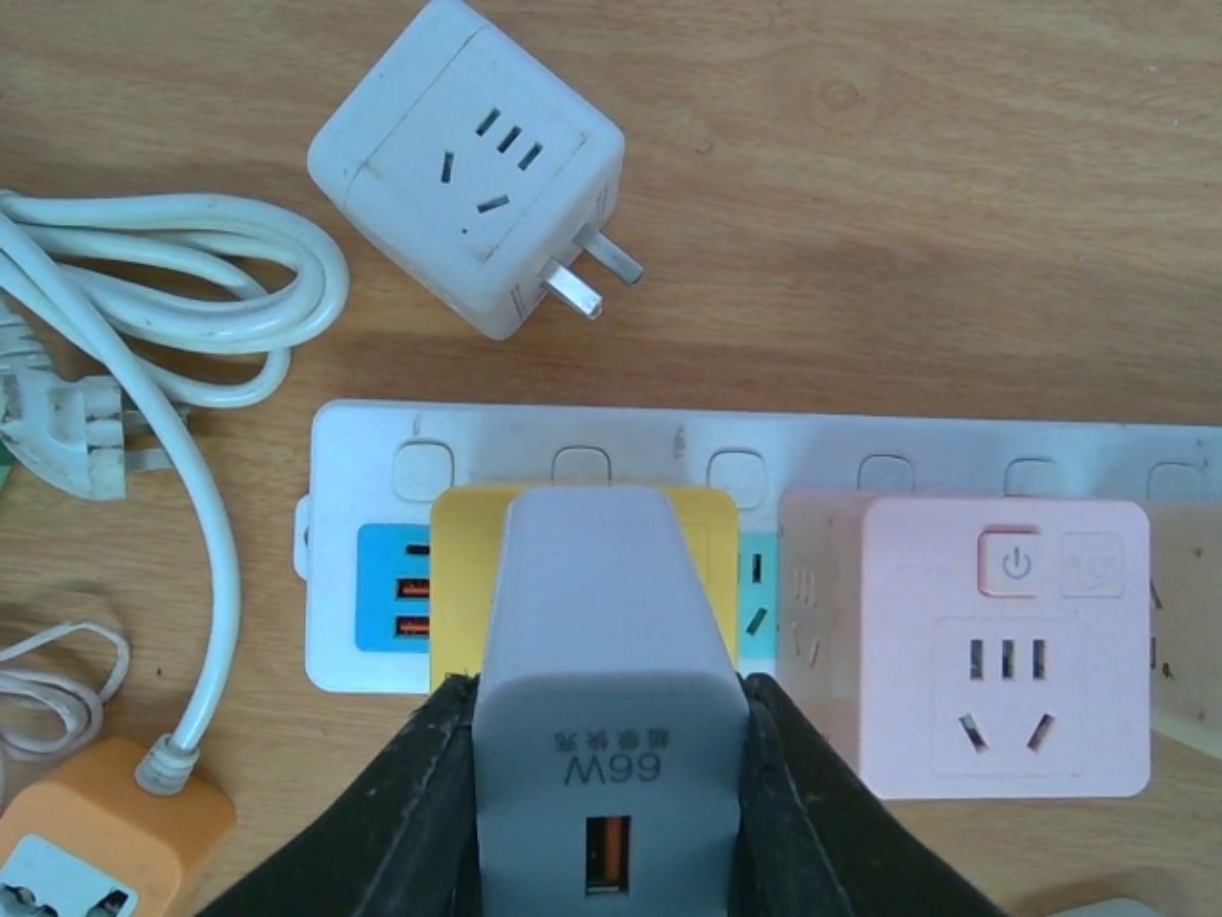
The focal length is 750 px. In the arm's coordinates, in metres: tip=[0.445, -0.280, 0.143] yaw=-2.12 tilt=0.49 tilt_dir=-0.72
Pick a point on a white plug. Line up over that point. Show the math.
White plug: pixel (468, 163)
Going straight down, the gripper lands at: (609, 717)
Gap right in the picture ≈ -0.027 m
Gap up in the picture ≈ 0.103 m
Picture right, in the arm's axes = (cos(yaw), sin(yaw)) = (cos(-2.12), sin(-2.12)) = (-0.522, -0.853)
Picture up, in the arm's axes = (-sin(yaw), cos(yaw)) = (0.853, -0.522)
Move = gap right × picture right + gap up × picture up = -0.027 × (-0.522, -0.853) + 0.103 × (0.853, -0.522) = (0.102, -0.031) m
Target = tip + move = (0.445, -0.280) + (0.102, -0.031) = (0.547, -0.311) m
Length of the move = √(0.102² + (-0.031)²) = 0.107 m
Lined up before the move (within 0.02 m)? 0.107 ≥ 0.02, so no
